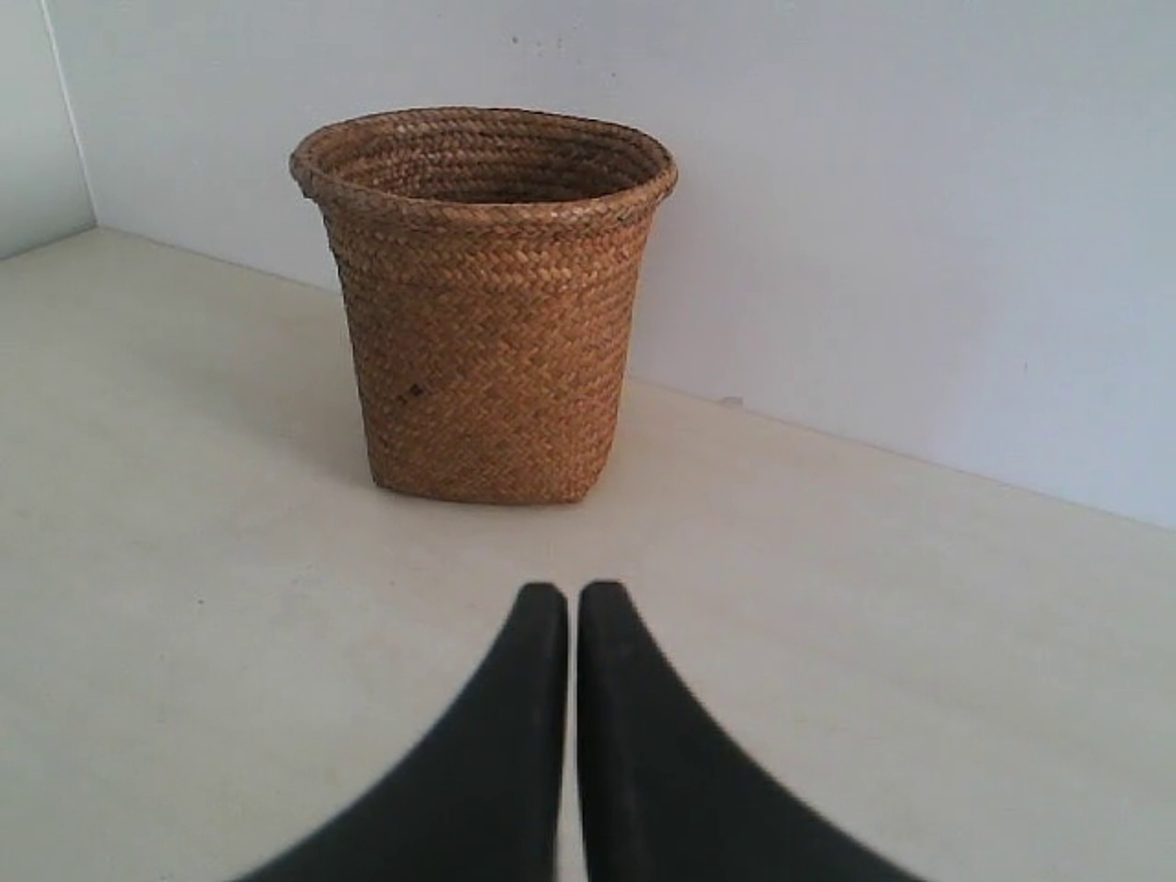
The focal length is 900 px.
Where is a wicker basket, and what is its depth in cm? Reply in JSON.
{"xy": [487, 230], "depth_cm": 52.4}
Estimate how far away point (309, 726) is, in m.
0.495
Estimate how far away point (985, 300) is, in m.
0.645
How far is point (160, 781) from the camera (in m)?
0.463
